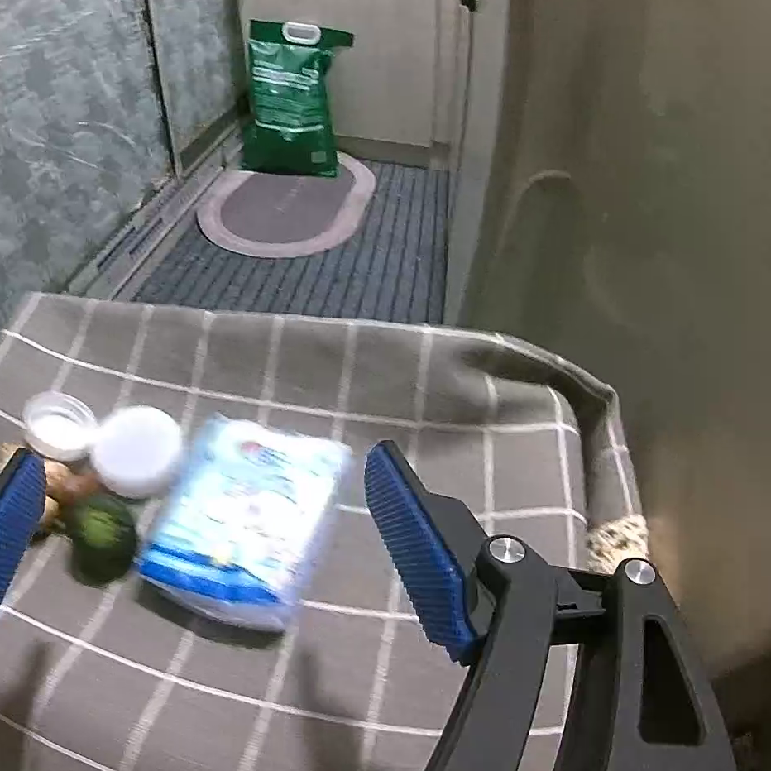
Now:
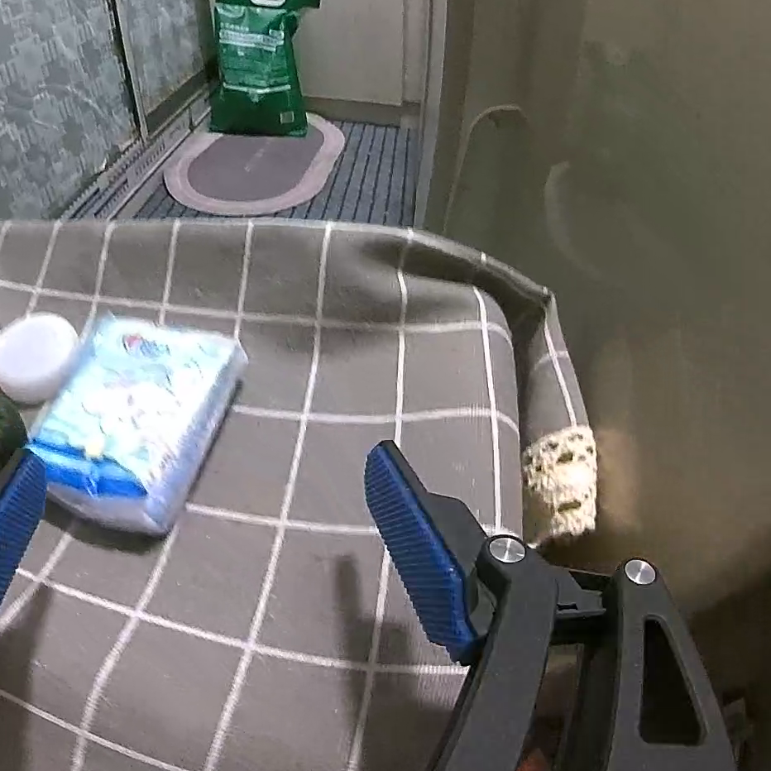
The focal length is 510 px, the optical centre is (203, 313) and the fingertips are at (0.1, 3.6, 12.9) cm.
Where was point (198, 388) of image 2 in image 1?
[318, 497]
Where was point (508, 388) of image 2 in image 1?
[578, 484]
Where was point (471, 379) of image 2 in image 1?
[550, 479]
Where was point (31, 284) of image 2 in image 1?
[122, 370]
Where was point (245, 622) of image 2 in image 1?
[362, 704]
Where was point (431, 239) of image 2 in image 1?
[516, 343]
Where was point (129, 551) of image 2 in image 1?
[254, 647]
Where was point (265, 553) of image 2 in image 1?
[376, 642]
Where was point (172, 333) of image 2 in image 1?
[286, 438]
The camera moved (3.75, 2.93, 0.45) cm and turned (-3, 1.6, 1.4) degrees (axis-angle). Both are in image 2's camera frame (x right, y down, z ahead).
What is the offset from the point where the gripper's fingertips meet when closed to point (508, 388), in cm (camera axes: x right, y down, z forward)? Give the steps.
Match in image 1: (578, 484)
Lens distortion: too large to triangulate
Depth ≈ 15.3 cm
Right of the camera ≈ 10.6 cm
Down from the camera ≈ 2.6 cm
Offset = (right, down, depth) − fingertips = (10.6, 2.6, 15.3) − (0.1, 3.6, 12.9) = (10.5, -1.0, 2.4) cm
Would the fingertips close on that exact spot? no
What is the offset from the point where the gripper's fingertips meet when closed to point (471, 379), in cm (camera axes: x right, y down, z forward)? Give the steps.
Match in image 1: (550, 479)
Lens distortion: too large to triangulate
Depth ≈ 15.6 cm
Right of the camera ≈ 9.2 cm
Down from the camera ≈ 2.3 cm
Offset = (right, down, depth) − fingertips = (9.2, 2.3, 15.6) − (0.1, 3.6, 12.9) = (9.1, -1.3, 2.7) cm
Would the fingertips close on that exact spot? no
